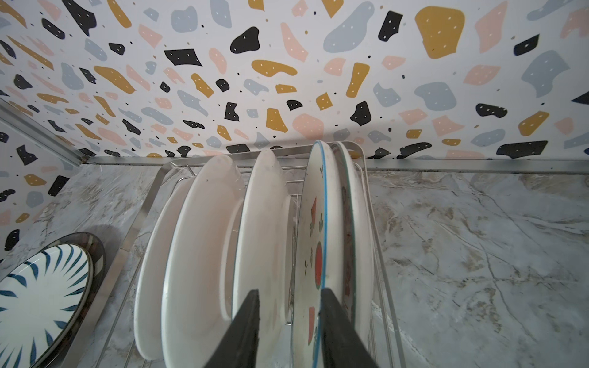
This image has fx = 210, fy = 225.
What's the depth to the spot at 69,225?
approximately 46.2 cm
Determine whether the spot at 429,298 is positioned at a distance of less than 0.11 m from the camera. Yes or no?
no
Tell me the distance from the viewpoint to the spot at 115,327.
approximately 32.2 cm
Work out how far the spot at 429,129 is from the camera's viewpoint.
approximately 33.4 cm
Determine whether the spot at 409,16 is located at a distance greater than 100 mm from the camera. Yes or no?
yes
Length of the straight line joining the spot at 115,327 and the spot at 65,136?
approximately 51.1 cm
